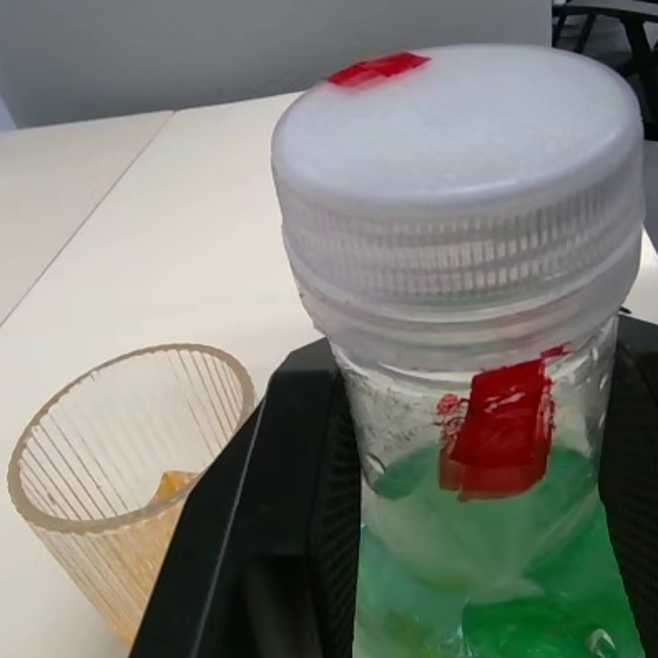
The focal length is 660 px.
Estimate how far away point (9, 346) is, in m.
0.39
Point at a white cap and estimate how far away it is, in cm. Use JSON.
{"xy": [461, 191], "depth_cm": 5.4}
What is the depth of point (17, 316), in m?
0.41
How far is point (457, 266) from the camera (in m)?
0.06
